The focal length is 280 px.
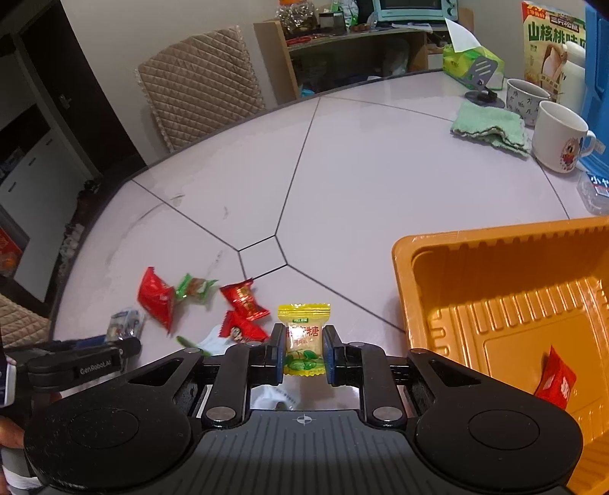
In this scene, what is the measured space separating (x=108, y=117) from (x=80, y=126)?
1.181 feet

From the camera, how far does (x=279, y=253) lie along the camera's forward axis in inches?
11.61

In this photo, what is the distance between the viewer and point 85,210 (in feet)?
6.50

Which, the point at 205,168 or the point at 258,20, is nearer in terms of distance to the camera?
the point at 205,168

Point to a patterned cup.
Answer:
[526, 97]

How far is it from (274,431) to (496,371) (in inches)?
8.08

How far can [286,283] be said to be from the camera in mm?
271

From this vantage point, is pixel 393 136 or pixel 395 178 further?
pixel 393 136

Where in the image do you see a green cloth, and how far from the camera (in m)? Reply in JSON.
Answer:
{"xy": [491, 127], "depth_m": 0.309}

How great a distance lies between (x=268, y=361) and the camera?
9.5 cm

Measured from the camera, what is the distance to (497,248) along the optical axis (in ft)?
0.57

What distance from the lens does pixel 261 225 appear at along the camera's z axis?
0.33m

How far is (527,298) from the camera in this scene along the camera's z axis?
199 mm

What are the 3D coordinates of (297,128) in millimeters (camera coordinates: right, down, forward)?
(-12, -231, 451)

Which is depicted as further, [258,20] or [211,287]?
[258,20]

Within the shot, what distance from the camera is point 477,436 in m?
0.04

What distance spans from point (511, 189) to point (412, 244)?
8.68 inches

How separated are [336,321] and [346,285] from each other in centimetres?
3.7

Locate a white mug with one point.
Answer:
(560,137)

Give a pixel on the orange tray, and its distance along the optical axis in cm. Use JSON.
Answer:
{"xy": [475, 237], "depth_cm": 17.6}

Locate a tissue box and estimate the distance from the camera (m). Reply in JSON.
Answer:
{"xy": [468, 63], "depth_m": 0.414}

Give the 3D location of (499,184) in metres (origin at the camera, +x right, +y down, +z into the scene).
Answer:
(0.244, -0.098, 0.286)

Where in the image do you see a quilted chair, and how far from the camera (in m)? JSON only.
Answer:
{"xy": [201, 83], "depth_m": 0.875}
